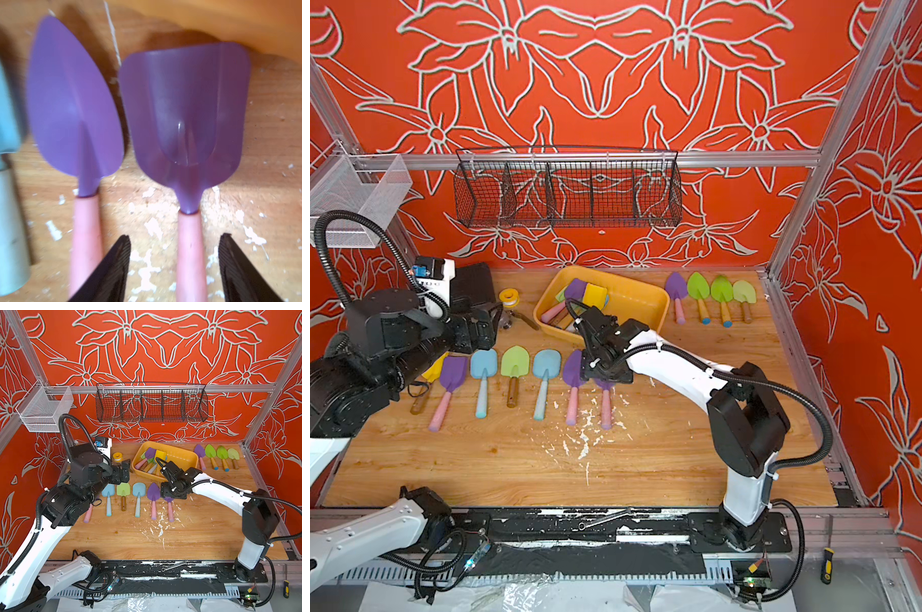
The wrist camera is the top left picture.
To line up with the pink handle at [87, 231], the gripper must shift left.
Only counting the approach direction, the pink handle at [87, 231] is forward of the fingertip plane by 1.0 inches.
